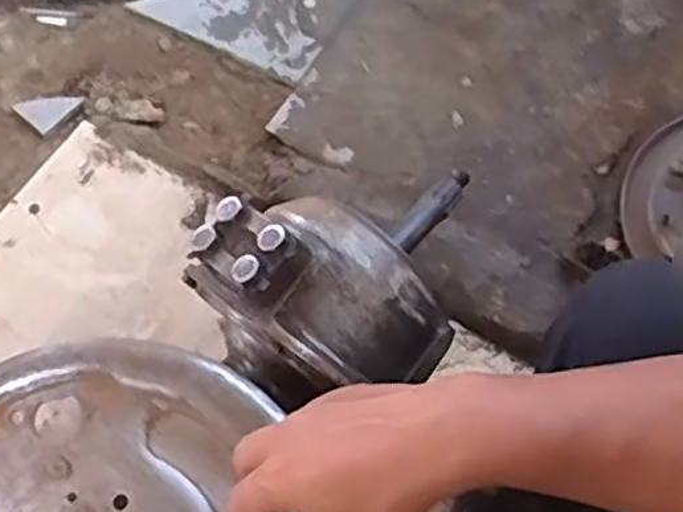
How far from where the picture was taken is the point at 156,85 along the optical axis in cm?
108.9

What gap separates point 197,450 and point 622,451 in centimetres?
26.6

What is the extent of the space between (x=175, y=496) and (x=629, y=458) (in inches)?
10.92

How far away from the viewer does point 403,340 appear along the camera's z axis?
544 mm

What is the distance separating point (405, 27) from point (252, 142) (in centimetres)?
25.4

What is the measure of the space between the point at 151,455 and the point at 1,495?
9.2 centimetres

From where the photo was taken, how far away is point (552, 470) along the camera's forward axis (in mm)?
353

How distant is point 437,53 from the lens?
1.056m

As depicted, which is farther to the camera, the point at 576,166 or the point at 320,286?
the point at 576,166

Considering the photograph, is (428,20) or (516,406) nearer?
(516,406)

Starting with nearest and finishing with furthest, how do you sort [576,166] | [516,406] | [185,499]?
[516,406] → [185,499] → [576,166]

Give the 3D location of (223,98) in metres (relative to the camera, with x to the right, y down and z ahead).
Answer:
(-0.148, -0.199, 1.068)

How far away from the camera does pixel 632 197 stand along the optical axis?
92.4 cm

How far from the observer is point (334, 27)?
1.082m

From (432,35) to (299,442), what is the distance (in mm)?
789

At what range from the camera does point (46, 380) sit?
0.527 metres

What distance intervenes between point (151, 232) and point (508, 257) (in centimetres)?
41.8

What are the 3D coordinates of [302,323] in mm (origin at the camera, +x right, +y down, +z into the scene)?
(-24, 43, 523)

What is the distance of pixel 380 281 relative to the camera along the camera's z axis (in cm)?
54.1

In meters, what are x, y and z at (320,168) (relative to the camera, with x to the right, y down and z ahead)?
(-0.023, -0.103, 0.975)

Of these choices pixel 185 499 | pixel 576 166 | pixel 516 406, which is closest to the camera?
pixel 516 406

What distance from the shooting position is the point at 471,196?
940 millimetres

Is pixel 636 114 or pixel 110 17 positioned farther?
pixel 110 17
